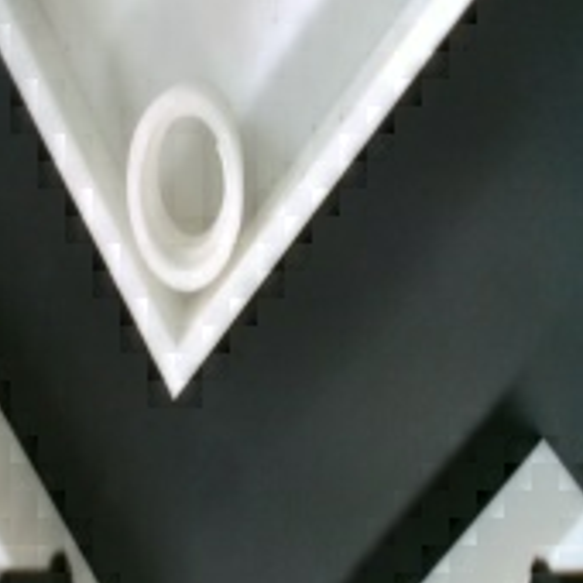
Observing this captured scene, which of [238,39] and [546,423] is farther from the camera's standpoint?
[546,423]

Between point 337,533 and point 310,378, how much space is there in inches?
1.43

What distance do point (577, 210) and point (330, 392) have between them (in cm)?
9.3

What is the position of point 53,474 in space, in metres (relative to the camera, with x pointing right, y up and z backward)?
(-0.085, -0.037, -0.189)

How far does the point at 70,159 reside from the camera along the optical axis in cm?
14.6

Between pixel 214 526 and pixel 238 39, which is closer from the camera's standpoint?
pixel 238 39

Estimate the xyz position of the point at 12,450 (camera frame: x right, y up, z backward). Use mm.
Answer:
(-94, -30, -177)

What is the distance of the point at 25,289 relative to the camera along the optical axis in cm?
17.9

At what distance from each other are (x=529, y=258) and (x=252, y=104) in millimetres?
102

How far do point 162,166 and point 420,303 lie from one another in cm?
9.3

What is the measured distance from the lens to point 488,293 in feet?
0.641

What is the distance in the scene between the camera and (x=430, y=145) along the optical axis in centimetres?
18.6

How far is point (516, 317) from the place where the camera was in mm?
198

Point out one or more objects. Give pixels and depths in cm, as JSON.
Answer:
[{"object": "corner socket", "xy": [186, 190], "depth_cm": 18.2}]

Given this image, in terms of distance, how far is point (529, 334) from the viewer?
7.85 inches

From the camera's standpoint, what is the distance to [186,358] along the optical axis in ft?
0.519

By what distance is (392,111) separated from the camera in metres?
0.182
